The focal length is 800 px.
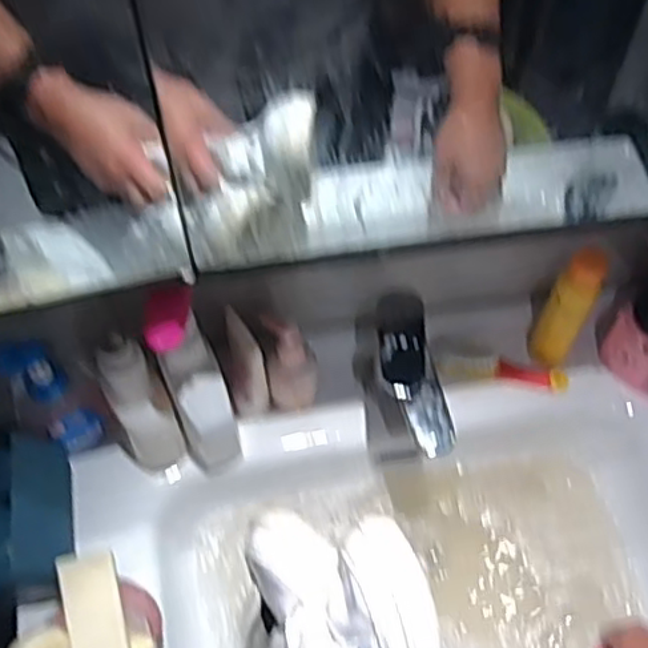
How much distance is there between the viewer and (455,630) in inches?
32.89

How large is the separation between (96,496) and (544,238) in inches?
21.82

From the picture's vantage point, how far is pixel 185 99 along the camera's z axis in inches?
34.81

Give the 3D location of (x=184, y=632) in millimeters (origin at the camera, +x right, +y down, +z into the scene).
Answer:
(-144, 321, 811)

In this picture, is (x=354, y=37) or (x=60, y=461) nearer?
(x=60, y=461)

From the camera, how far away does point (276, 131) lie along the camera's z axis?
0.784 metres

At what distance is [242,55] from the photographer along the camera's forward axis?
3.201 feet

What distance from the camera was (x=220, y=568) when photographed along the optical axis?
88.6cm

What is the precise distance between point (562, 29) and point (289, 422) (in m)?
1.560

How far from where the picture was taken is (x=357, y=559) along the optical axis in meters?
0.546

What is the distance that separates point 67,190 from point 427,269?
0.639 metres

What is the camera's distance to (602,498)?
902 mm

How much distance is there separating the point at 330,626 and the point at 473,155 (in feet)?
2.044

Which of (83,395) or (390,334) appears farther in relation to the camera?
(83,395)

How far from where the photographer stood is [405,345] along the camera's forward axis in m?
0.748

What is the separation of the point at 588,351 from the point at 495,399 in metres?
0.128

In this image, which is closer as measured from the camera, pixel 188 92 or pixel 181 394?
pixel 181 394

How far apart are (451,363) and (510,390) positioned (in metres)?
0.077

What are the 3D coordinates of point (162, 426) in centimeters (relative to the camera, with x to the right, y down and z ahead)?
(-16.1, 10.5, 81.1)

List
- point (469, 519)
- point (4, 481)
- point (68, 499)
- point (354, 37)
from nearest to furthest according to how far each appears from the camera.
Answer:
point (4, 481) → point (68, 499) → point (469, 519) → point (354, 37)

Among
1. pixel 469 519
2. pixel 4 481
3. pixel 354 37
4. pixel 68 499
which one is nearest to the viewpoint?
pixel 4 481

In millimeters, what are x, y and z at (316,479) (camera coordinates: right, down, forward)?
(-8, 180, 907)

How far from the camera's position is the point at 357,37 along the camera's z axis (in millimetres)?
1057
